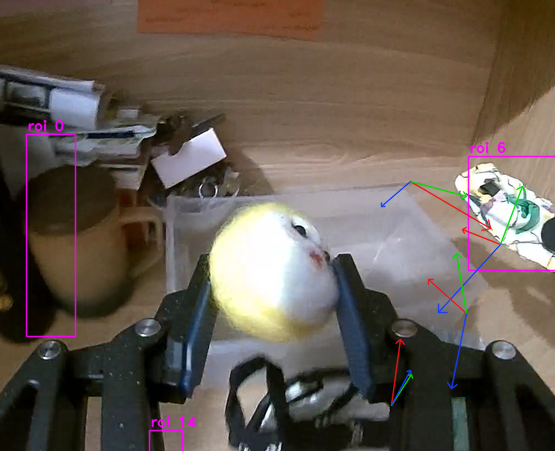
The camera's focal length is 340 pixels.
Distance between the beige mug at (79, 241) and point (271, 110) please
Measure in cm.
about 27.3cm

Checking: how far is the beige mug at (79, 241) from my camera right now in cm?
about 21.2cm

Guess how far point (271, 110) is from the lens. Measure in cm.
about 39.3cm

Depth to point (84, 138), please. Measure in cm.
about 24.1cm

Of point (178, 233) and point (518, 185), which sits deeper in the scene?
point (178, 233)

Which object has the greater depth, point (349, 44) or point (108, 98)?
point (349, 44)

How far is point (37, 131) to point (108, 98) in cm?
about 11.1cm

